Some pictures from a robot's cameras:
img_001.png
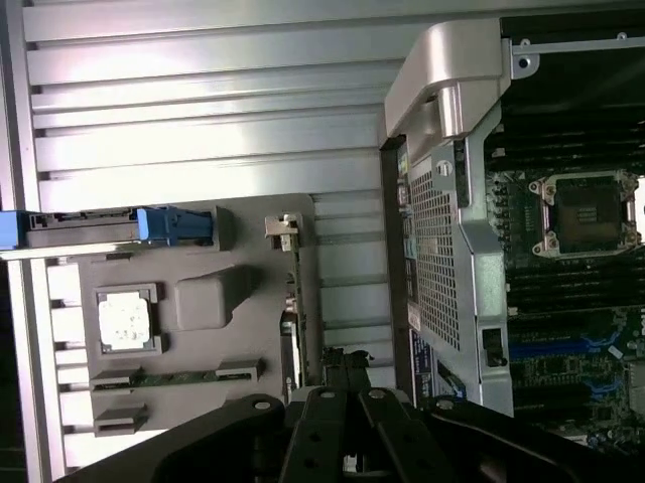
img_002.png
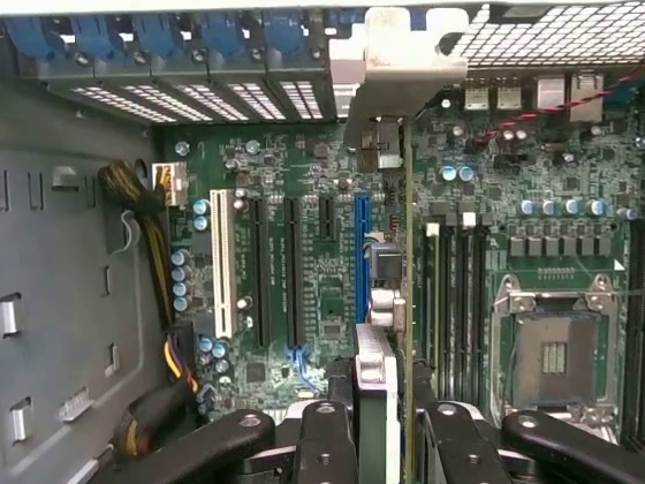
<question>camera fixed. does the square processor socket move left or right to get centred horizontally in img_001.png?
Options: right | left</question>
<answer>left</answer>
